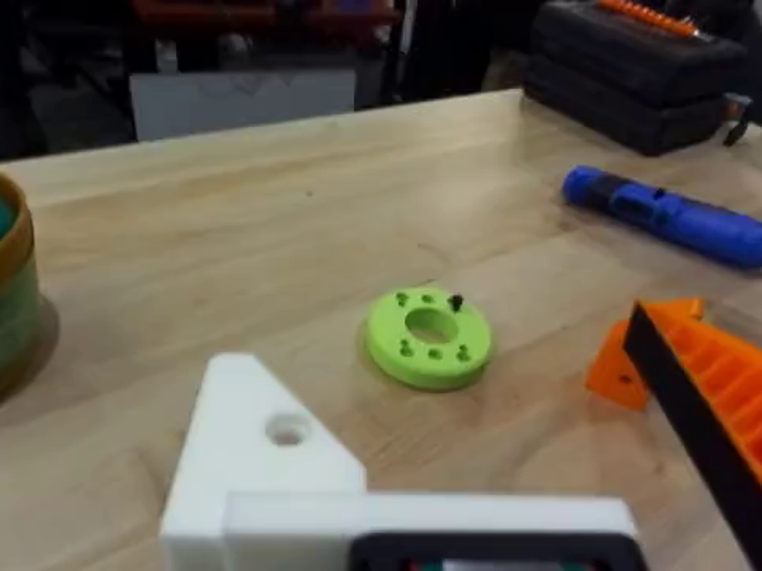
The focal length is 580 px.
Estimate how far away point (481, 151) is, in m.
0.69
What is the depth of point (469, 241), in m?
0.54
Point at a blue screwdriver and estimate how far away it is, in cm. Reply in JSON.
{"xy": [724, 235], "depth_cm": 53.8}
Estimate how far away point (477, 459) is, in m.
0.35
